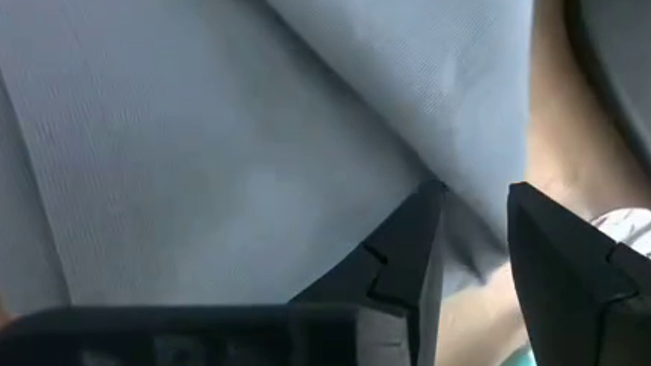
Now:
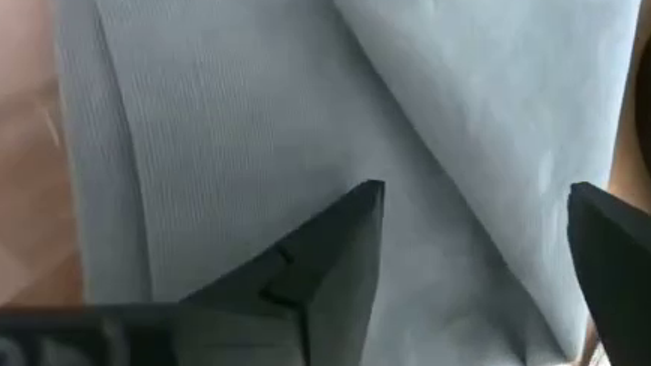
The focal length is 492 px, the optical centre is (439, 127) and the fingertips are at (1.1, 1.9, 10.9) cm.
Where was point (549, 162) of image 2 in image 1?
[452, 65]
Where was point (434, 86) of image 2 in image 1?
[316, 2]
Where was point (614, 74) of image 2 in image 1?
out of view
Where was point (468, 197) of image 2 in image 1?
[381, 112]
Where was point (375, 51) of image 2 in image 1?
out of view
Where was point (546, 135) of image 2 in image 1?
[446, 40]
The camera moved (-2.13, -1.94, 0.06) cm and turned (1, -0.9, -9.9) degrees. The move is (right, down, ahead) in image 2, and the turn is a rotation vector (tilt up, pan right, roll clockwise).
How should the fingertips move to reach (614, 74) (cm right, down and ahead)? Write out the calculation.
Same point in image 1: out of view, so can't triangulate
Depth by eye ≈ 15.3 cm
Right of the camera = (x - centre x) · depth / focal length = (614 - 439) · 15.3 / 492 = 5.4 cm
Down from the camera = (y - centre y) · depth / focal length = (74 - 127) · 15.3 / 492 = -1.6 cm
From the fingertips = (right, down, depth) - fingertips = (5.4, -1.6, 15.3) - (1.1, 1.9, 10.9) = (4.3, -3.5, 4.4) cm
Would closing now pinch that exact spot? no
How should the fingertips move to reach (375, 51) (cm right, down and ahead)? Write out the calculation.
Same point in image 1: out of view, so can't triangulate
Depth by eye ≈ 11.6 cm
Right of the camera = (x - centre x) · depth / focal length = (375 - 439) · 11.6 / 492 = -1.5 cm
Down from the camera = (y - centre y) · depth / focal length = (51 - 127) · 11.6 / 492 = -1.8 cm
From the fingertips = (right, down, depth) - fingertips = (-1.5, -1.8, 11.6) - (1.1, 1.9, 10.9) = (-2.6, -3.7, 0.7) cm
Would closing now pinch that exact spot? no
